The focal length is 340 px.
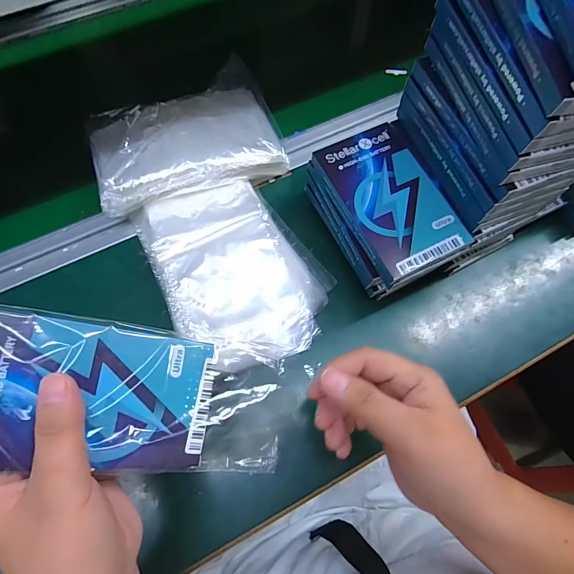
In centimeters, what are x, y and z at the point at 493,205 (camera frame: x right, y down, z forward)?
(15.0, -5.8, 25.1)

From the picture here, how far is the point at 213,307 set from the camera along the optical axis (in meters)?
0.305

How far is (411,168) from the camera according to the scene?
0.996ft

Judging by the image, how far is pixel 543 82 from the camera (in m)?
0.196

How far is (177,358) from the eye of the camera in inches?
8.44

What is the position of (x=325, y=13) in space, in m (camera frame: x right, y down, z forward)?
(0.082, -0.568, 0.767)

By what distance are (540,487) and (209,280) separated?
92.3 cm

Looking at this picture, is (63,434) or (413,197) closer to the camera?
(63,434)

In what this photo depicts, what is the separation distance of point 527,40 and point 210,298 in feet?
0.895

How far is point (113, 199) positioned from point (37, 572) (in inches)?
10.93

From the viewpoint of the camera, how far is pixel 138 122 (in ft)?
1.155

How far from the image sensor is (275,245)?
337mm

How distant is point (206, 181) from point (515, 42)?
0.847 feet

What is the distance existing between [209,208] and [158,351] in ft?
0.597

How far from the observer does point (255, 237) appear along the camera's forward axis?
336mm

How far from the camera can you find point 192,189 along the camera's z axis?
35.3 cm

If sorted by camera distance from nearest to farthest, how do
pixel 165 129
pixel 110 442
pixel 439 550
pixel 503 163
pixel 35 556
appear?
pixel 35 556
pixel 110 442
pixel 503 163
pixel 439 550
pixel 165 129

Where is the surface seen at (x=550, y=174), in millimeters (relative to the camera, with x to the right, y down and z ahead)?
(182, -77, 242)

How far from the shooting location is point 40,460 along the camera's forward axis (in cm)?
16.2

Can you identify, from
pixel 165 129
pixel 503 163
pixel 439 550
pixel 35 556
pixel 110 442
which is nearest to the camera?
pixel 35 556

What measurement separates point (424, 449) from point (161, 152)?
0.340 m

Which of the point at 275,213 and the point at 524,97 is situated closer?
the point at 524,97

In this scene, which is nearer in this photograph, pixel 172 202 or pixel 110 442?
pixel 110 442
